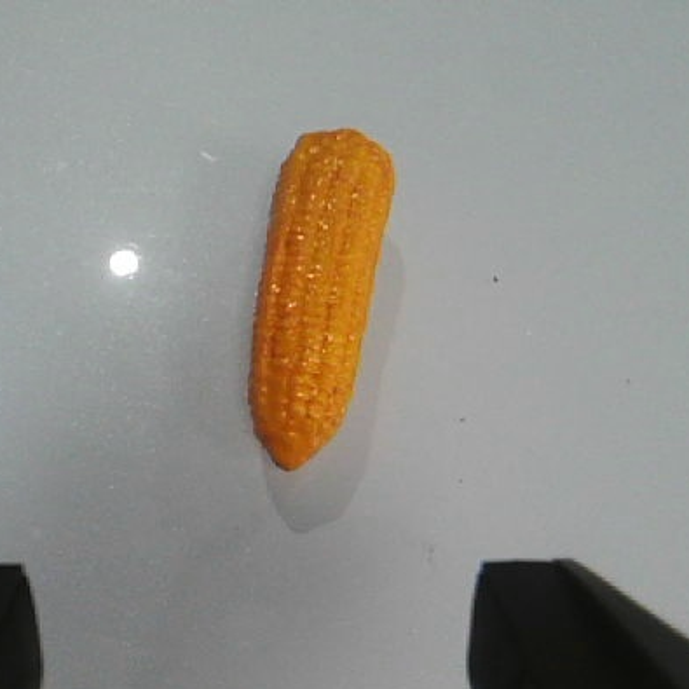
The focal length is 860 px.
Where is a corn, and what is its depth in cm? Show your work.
Location: (334, 192)
Opposite edges: (279, 464), (346, 129)
Apparent size = sqrt((346 - 279)**2 + (464 - 129)**2) = 342 px
True size ~ 13.4 cm
Distance from the camera = focal length * true size / apparent size = 860 * 13.4 / 342 = 33.7 cm
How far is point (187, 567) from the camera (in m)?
0.312
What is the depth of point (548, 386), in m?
0.338
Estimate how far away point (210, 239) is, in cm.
36.5
